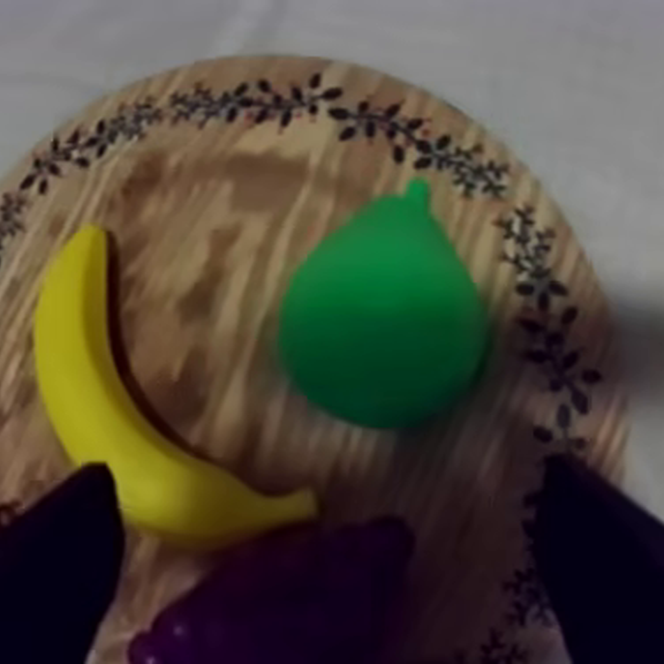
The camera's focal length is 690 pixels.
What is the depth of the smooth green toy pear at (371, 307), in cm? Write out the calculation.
True span: about 6.3 cm
Edges: (335, 232), (425, 420)
Apparent span = sqrt((425 - 335)^2 + (420 - 232)^2) = 208 px
Depth = focal length * true span / apparent span = 690 * 6.3 / 208 = 20.9 cm
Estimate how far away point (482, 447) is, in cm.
23.0
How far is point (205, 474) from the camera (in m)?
0.227
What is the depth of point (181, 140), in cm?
27.5
